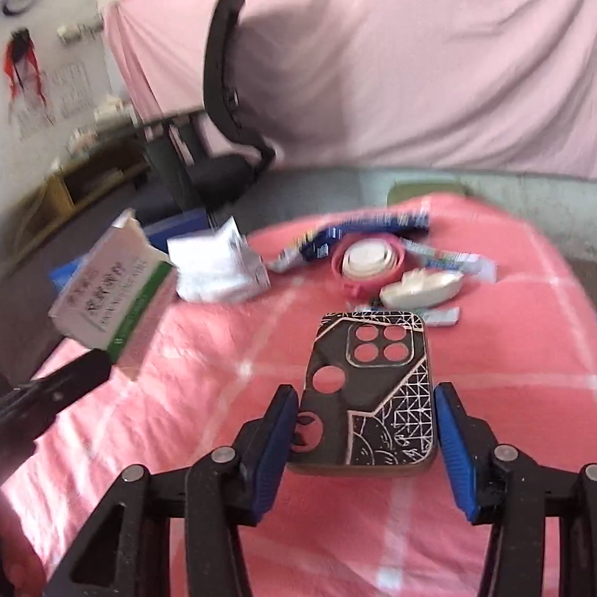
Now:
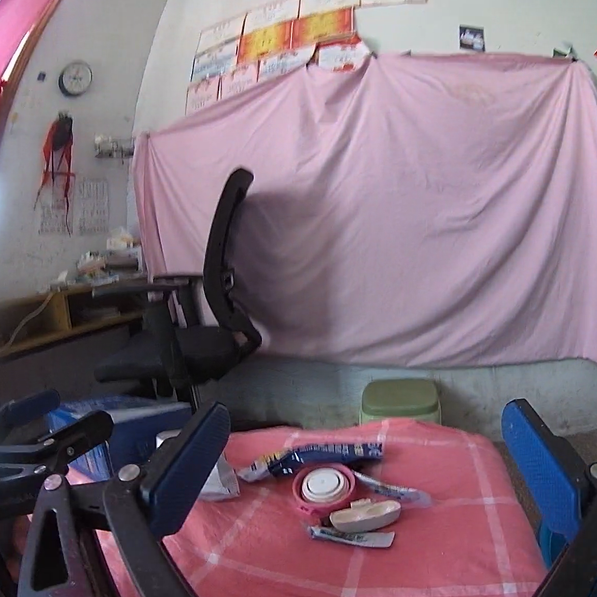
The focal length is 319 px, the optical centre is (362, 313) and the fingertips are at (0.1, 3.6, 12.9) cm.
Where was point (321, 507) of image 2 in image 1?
[368, 283]
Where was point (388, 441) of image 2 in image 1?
[433, 214]
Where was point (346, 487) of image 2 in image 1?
[394, 259]
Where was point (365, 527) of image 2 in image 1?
[424, 302]
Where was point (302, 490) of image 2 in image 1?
[343, 266]
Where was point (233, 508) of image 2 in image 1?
[262, 304]
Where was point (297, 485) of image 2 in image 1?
[337, 262]
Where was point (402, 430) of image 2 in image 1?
[446, 205]
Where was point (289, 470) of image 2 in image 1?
[324, 250]
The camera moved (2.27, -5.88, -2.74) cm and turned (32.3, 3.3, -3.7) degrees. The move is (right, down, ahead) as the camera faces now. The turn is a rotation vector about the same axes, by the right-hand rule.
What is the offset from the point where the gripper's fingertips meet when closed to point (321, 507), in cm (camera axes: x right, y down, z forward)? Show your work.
Match in image 1: (368, 283)
Lens distortion: too large to triangulate
Depth by eye ~ 22.4 cm
Right of the camera ~ -3.3 cm
Down from the camera ~ 15.9 cm
Offset = (right, down, depth) - fingertips = (-3.3, 15.9, 22.4) - (0.1, 3.6, 12.9) = (-3.4, 12.3, 9.5) cm
Would the fingertips close on that exact spot? no
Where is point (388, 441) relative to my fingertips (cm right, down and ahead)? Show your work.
Match in image 1: (433, 214)
Lens distortion: too large to triangulate
Depth by eye ~ 32.5 cm
Right of the camera ~ 2.8 cm
Down from the camera ~ 13.9 cm
Offset = (right, down, depth) - fingertips = (2.8, 13.9, 32.5) - (0.1, 3.6, 12.9) = (2.7, 10.3, 19.6) cm
Would the fingertips close on that exact spot? no
